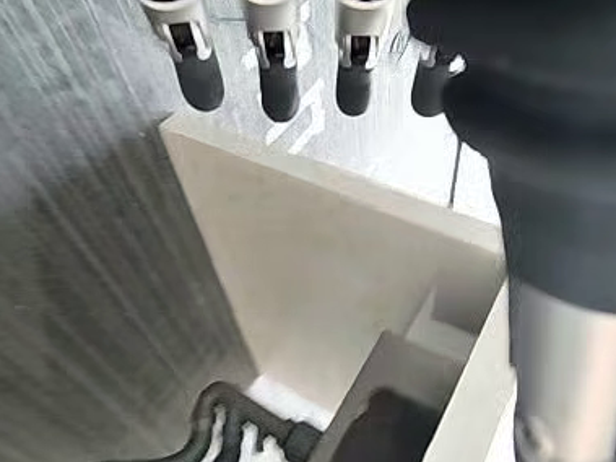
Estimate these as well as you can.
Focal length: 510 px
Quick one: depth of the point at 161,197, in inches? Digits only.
44.0
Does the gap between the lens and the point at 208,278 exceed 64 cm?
Yes.
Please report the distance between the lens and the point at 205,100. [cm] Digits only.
17.6
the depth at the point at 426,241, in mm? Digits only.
816
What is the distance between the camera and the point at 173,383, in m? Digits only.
1.410
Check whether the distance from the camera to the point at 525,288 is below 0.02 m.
No.
